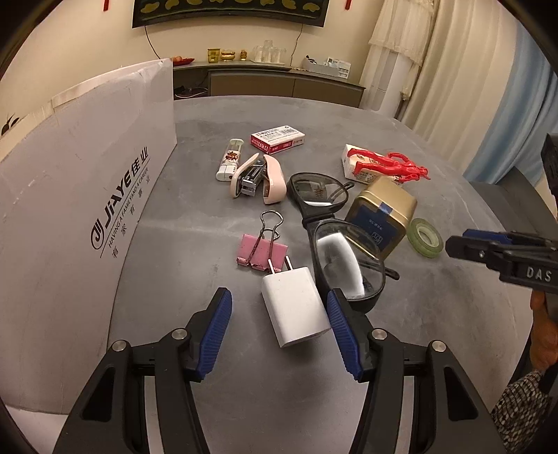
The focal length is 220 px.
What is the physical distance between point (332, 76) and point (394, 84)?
527 millimetres

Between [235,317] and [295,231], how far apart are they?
8.8cm

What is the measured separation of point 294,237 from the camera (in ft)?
0.585

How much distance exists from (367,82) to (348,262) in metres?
1.888

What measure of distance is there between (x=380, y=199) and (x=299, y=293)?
0.311 feet

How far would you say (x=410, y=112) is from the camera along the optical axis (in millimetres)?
1385

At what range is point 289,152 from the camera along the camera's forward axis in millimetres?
268

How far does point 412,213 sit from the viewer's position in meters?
0.151

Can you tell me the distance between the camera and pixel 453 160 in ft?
3.836

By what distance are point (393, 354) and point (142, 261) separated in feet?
0.557

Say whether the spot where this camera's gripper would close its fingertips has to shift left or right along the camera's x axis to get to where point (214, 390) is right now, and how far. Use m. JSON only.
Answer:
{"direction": "left", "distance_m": 0.037}

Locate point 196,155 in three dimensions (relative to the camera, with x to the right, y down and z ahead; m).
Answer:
(-0.101, -0.100, 0.238)

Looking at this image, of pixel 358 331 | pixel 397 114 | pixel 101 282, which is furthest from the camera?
pixel 397 114

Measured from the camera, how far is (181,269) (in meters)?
0.144

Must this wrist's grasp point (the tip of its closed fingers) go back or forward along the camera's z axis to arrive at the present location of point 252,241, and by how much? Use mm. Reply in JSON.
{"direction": "forward", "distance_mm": 26}

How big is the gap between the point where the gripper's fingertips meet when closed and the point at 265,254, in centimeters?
3.3

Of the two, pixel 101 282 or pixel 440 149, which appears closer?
pixel 101 282

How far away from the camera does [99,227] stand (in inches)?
3.90

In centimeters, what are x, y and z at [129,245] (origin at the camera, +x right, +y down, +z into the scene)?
(-12.3, 0.7, 14.5)

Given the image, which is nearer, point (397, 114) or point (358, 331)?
point (358, 331)

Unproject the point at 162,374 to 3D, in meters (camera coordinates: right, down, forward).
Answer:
(-0.038, 0.045, 0.052)

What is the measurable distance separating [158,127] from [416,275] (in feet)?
0.958

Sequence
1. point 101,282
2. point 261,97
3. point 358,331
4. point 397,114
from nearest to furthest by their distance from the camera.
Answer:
1. point 358,331
2. point 101,282
3. point 261,97
4. point 397,114

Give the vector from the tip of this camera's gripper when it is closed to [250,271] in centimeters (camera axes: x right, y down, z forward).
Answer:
(-2.0, -1.0, 2.2)

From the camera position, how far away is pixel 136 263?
139mm

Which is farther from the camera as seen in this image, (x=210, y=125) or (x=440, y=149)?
(x=440, y=149)

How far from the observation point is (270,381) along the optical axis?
10.6cm
